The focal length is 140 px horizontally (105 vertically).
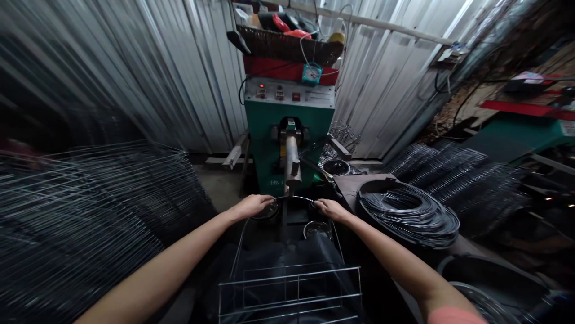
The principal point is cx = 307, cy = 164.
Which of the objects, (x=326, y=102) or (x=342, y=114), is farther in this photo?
(x=342, y=114)

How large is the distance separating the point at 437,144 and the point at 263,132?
1752 millimetres

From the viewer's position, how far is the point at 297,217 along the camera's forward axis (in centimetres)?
109.2

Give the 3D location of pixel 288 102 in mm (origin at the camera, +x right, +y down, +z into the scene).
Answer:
(-72, -318, 547)

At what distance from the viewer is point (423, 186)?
1337mm

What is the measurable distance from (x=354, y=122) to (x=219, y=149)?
52.21 inches

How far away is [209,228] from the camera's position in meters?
0.275

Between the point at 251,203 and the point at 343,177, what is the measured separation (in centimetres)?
68.4

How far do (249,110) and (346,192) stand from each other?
2.266 feet

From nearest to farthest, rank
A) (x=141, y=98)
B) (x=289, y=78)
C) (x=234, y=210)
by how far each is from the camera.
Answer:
(x=234, y=210) → (x=289, y=78) → (x=141, y=98)

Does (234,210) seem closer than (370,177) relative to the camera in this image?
Yes

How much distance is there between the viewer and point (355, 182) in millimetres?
889

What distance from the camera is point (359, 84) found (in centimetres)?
105.3

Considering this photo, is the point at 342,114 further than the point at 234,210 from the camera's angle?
Yes

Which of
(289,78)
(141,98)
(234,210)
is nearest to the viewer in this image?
(234,210)

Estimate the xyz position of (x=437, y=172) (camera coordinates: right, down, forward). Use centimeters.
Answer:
(119.3, 10.0, 131.0)

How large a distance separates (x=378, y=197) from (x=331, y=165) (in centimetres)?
67.5

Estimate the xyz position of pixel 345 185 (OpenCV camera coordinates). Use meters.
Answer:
(0.227, 0.165, 0.837)

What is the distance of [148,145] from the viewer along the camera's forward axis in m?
0.526

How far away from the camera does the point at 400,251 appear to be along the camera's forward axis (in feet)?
0.920

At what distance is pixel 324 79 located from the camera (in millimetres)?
605

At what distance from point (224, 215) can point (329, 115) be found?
58.2cm

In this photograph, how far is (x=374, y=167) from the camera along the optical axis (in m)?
1.887
